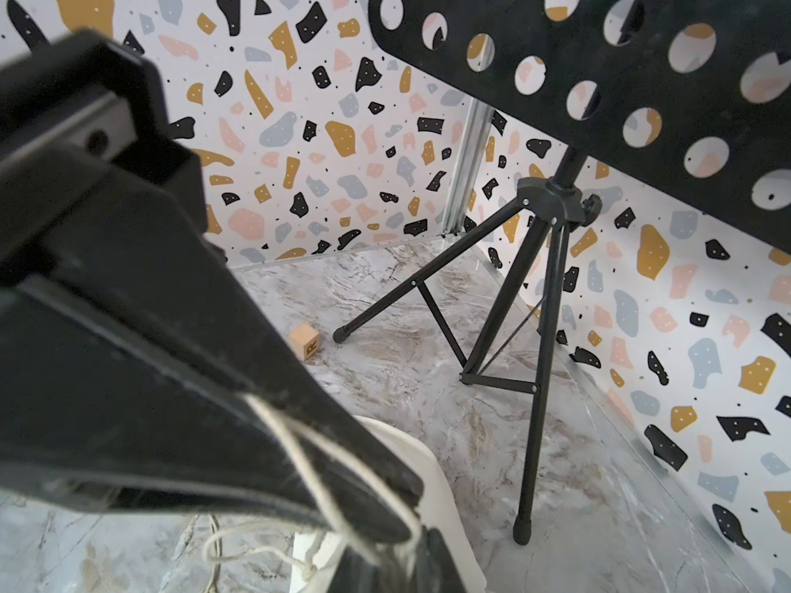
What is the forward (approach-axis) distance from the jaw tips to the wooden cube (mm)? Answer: approximately 384 mm
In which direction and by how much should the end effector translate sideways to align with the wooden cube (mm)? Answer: 124 mm to the left
